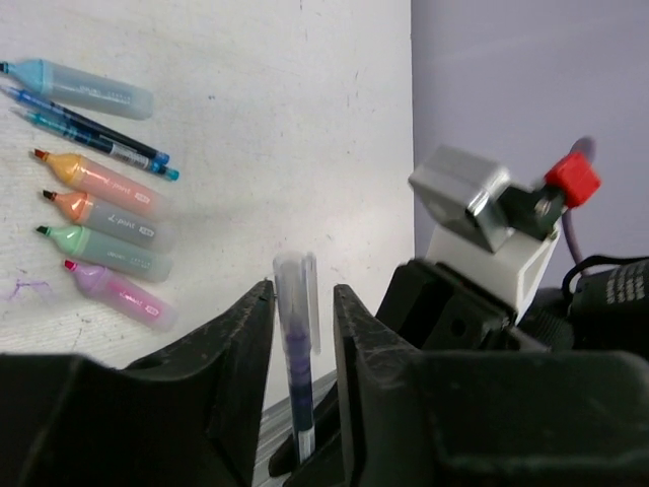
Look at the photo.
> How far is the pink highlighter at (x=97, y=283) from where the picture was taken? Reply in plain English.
It's about 29.8 centimeters away.
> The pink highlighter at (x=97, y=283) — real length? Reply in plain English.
Around 10.2 centimeters long.
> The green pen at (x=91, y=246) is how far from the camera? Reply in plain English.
Around 29.3 centimeters.
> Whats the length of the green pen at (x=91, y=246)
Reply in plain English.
It measures roughly 10.2 centimeters.
